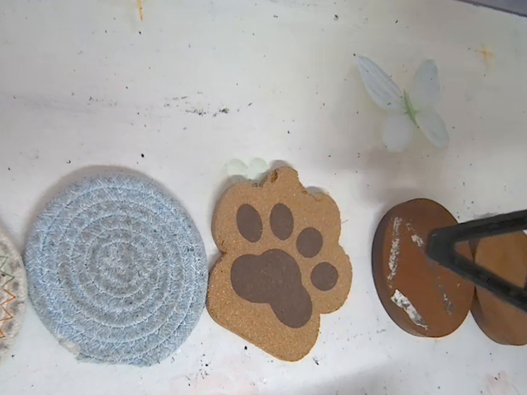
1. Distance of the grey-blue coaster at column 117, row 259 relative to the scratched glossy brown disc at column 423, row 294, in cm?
24.6 centimeters
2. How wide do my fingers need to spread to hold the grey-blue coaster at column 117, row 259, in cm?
10.7 centimeters
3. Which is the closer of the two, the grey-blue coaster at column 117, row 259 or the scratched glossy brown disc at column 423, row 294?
the grey-blue coaster
